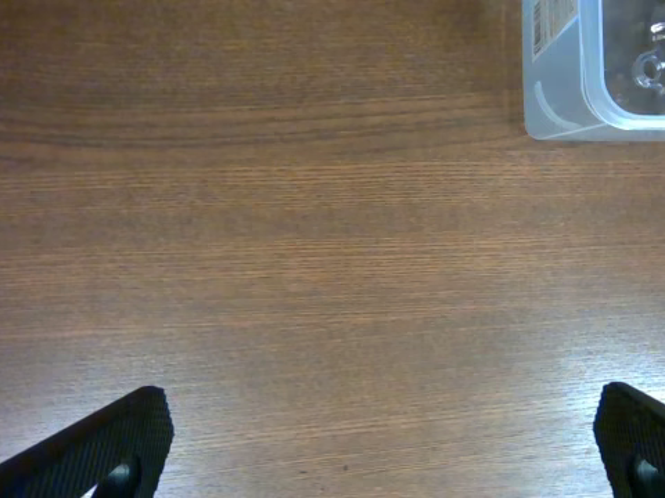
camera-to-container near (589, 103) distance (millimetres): 186
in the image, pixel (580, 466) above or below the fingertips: below
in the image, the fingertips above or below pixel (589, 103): below
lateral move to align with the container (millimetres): 85 to the right
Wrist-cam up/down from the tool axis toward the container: up
